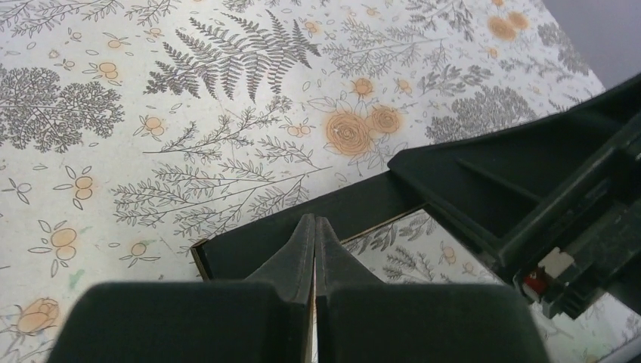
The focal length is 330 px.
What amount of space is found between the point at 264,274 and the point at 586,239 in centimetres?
11.6

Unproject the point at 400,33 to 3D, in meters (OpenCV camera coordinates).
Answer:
(0.084, -0.163, 0.348)

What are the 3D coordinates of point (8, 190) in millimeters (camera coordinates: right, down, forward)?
(-192, 4, 198)

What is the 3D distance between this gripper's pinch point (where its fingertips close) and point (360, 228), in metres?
0.020

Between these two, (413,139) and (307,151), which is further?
(413,139)

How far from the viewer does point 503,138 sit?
0.143 meters

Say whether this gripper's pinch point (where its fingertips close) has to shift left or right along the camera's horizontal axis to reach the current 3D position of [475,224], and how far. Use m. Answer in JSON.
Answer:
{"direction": "right", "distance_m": 0.063}

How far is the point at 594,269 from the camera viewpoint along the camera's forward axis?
0.340 feet

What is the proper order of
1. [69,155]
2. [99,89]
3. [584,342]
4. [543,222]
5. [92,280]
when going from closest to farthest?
[543,222] < [92,280] < [69,155] < [99,89] < [584,342]

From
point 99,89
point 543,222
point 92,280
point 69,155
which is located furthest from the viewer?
point 99,89

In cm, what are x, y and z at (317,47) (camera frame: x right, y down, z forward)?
(-0.4, -13.2, 31.0)

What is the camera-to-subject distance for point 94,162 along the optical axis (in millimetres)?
217

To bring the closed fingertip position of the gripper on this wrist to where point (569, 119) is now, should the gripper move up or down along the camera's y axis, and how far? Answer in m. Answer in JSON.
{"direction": "up", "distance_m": 0.044}

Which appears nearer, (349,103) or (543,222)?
(543,222)

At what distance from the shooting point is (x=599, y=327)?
26.7 centimetres

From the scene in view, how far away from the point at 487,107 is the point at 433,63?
74 millimetres

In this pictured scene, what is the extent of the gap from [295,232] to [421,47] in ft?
0.994

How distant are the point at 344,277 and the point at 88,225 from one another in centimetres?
19.2

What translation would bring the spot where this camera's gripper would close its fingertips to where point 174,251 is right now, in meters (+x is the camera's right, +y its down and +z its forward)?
(-0.092, 0.024, 0.059)

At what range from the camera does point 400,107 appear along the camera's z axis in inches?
12.06

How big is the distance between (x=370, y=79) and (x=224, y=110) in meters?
0.141

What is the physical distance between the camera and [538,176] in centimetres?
13.0

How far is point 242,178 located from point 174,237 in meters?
0.061

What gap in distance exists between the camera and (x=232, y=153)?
245mm

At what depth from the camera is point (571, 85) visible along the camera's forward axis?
39.3cm

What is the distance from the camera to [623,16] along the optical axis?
417 mm
